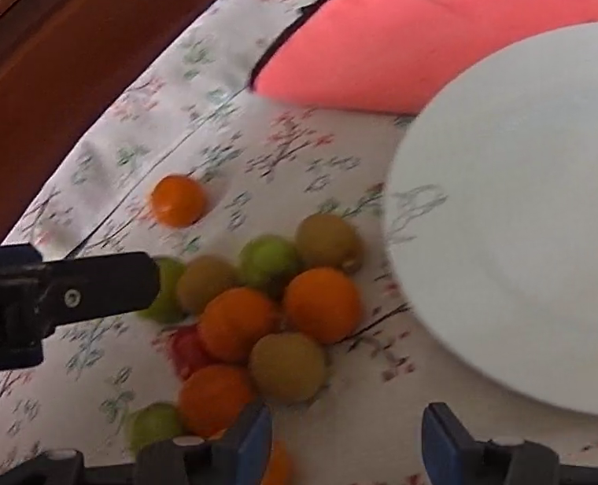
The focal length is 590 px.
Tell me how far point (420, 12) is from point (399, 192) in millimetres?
132

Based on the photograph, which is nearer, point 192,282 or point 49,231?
point 192,282

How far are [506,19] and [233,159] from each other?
18.0 cm

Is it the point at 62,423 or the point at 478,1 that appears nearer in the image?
the point at 62,423

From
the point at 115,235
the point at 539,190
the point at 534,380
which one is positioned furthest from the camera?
the point at 115,235

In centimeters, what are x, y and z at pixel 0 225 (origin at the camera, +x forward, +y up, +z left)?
(39.0, 1.5, 21.9)

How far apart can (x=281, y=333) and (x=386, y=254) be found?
0.198ft

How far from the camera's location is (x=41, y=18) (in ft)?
1.189

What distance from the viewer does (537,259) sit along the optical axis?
0.209m

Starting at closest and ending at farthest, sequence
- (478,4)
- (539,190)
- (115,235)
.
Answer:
1. (539,190)
2. (478,4)
3. (115,235)

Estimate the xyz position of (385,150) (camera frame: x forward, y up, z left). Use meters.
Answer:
(0.299, 0.048, -0.044)

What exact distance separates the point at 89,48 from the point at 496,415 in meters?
0.366

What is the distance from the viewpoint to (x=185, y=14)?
0.436 meters

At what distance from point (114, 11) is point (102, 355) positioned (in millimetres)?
253

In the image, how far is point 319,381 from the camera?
215mm

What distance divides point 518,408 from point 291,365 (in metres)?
0.084

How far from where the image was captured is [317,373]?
0.214m

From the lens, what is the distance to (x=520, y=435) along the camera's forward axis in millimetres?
175

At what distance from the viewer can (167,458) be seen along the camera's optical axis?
0.284 ft

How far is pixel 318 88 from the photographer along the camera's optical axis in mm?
331

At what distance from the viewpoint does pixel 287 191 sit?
0.309m

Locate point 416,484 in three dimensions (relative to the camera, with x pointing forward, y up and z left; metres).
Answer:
(0.182, -0.081, -0.039)

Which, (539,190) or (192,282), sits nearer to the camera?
(539,190)
